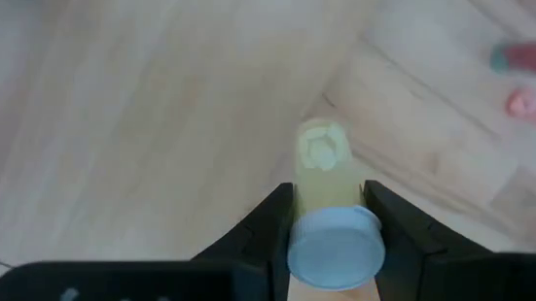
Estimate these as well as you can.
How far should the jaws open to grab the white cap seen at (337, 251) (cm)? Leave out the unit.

2.4

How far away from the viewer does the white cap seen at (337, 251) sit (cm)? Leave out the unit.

8.0

